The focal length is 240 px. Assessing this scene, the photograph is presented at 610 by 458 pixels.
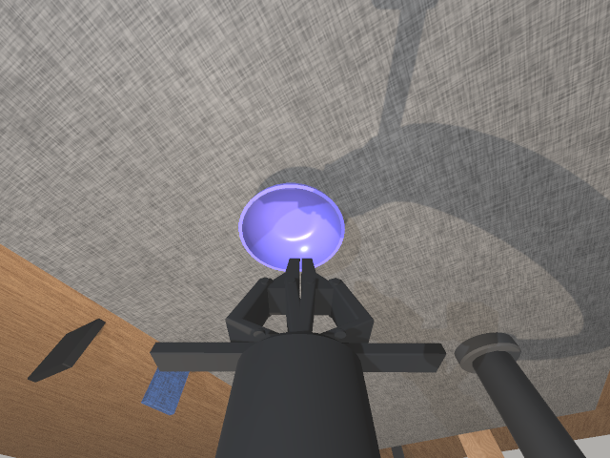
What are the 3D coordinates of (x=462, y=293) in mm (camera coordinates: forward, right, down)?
(314, 209, 85)

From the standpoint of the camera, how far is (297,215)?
23.7 centimetres

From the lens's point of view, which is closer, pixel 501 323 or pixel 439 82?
pixel 439 82

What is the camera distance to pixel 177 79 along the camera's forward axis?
0.575ft

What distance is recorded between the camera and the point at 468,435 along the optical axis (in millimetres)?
1133

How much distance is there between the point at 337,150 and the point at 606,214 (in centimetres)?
29.6

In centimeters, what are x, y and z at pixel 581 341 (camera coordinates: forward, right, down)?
(38.6, 44.9, 18.2)

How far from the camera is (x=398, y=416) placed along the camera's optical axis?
54.9 cm

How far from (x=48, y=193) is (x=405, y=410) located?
71.0 centimetres

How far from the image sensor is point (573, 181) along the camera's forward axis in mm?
228

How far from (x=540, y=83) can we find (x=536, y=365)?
1.623 feet

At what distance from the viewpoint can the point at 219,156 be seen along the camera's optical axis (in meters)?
0.207

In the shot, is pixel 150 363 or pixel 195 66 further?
pixel 150 363

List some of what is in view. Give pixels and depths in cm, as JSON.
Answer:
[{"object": "bowl", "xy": [291, 225], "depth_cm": 24.4}]

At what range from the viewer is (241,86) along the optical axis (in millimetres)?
178

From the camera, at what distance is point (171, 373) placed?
135.4 centimetres

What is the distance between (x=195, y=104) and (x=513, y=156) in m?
0.275

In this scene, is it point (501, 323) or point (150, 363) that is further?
point (150, 363)
